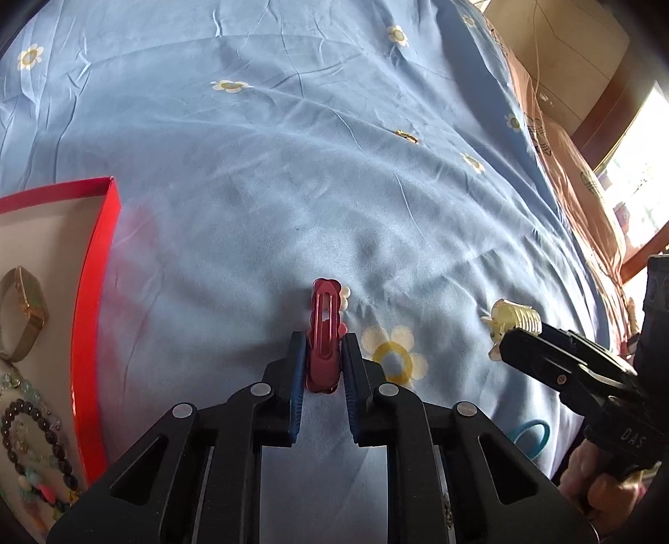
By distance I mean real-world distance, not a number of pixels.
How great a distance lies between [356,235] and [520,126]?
21.93 inches

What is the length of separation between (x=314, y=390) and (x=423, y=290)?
0.096 m

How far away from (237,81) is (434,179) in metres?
0.244

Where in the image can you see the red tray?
(94, 292)

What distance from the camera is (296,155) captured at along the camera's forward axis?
0.177 meters

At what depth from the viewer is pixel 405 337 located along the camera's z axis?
143mm

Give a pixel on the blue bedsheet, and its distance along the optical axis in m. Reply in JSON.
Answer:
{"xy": [292, 188], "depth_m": 0.168}

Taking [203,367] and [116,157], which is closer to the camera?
[203,367]

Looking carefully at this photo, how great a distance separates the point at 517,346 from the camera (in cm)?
10.1

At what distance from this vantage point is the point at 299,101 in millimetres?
222

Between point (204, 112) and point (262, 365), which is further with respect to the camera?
point (204, 112)

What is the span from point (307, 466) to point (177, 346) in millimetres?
81

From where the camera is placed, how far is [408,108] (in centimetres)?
33.5

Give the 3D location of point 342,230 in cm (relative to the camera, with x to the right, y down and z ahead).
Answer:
(0.5, -2.7, 16.6)

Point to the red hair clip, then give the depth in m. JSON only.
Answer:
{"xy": [324, 330], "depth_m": 0.123}

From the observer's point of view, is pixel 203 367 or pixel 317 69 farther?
pixel 317 69

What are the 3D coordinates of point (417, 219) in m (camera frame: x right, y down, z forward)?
(0.065, -0.041, 0.193)

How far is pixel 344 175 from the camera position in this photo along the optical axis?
185 mm

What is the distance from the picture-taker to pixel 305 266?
0.145 metres

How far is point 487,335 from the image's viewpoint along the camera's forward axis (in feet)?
0.521
